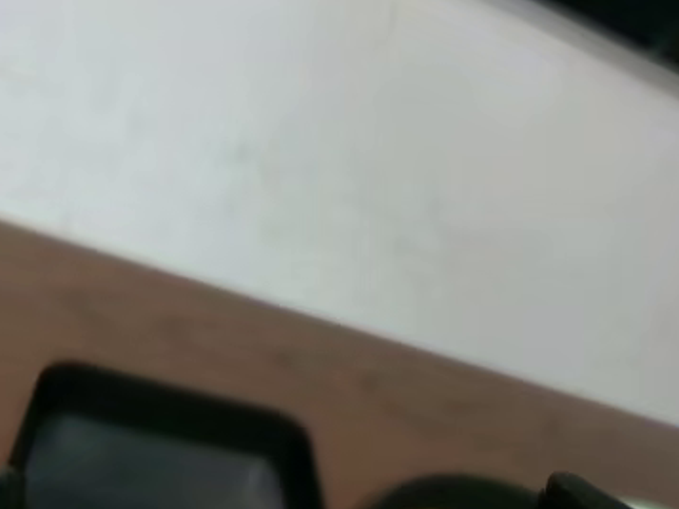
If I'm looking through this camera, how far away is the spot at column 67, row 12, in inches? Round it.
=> around 20 in
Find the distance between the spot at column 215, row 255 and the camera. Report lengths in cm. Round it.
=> around 64 cm
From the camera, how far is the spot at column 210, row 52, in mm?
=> around 547 mm
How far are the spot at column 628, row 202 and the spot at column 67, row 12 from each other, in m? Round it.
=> around 0.60 m
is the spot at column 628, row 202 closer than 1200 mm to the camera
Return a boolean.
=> true
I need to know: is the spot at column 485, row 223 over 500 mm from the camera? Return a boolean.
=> true
